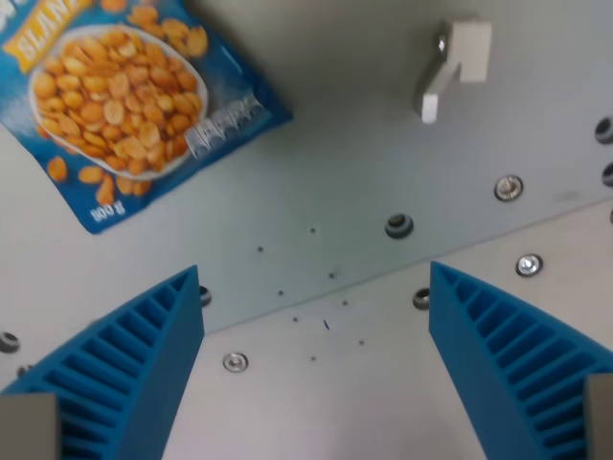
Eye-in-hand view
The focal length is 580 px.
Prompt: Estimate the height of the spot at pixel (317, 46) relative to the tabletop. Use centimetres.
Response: 0.0cm

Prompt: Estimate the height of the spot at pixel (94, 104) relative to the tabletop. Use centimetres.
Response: 2.6cm

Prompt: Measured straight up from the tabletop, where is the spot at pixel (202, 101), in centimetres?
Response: 2.4cm

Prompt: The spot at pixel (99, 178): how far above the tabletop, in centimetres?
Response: 1.6cm

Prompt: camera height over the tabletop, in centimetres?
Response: 32.7cm

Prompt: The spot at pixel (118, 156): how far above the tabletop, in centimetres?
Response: 1.9cm

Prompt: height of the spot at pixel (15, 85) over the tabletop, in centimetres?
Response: 2.4cm

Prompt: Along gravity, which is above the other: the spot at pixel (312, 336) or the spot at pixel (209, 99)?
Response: the spot at pixel (209, 99)

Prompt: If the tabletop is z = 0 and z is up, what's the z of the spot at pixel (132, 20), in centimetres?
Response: 3.4cm

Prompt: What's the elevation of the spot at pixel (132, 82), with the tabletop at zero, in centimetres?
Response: 2.6cm

